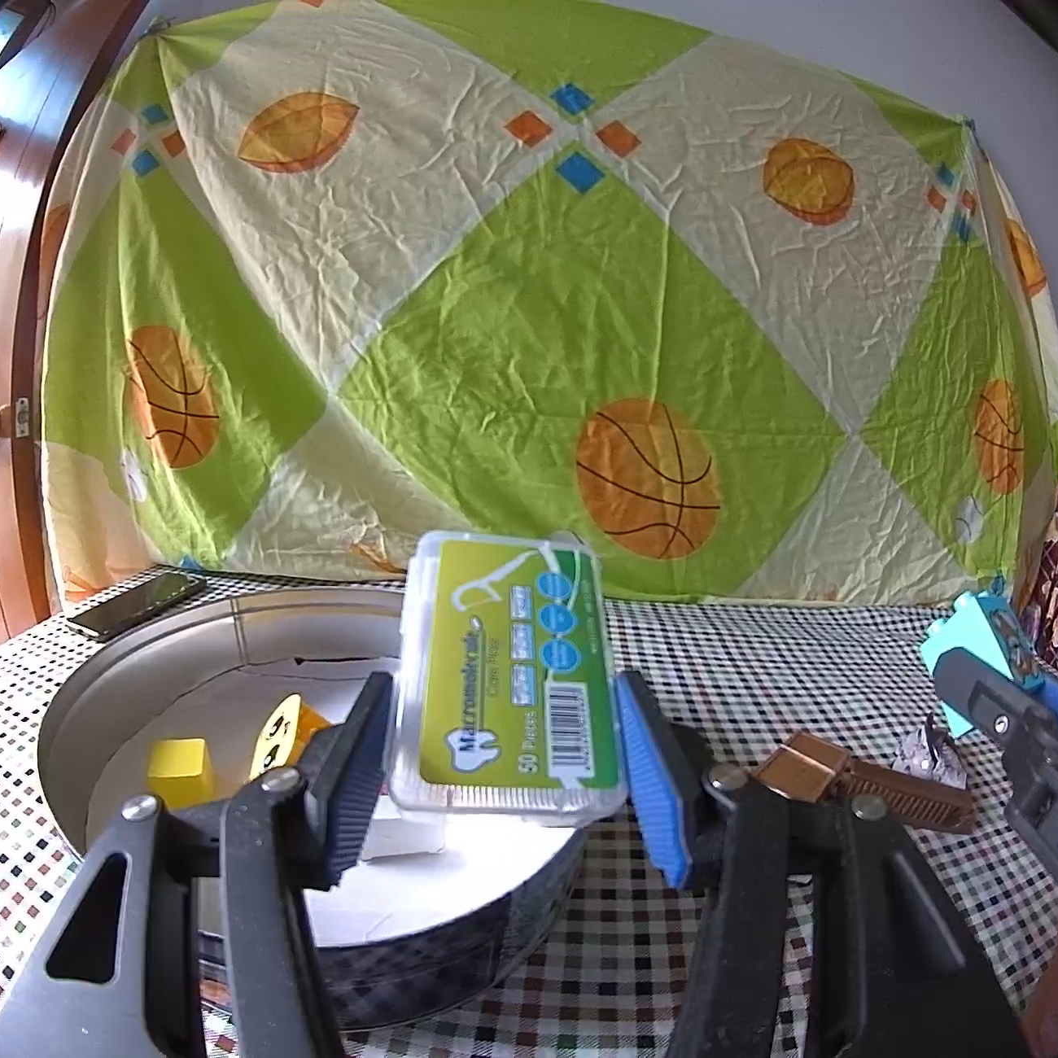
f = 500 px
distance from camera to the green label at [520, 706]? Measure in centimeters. about 10.6 centimeters
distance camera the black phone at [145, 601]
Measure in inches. about 16.0 inches
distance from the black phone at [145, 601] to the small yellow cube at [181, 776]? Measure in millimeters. about 319 millimeters
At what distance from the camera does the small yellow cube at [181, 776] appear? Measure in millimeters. about 177 millimeters
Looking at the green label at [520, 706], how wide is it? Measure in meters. about 0.043 meters
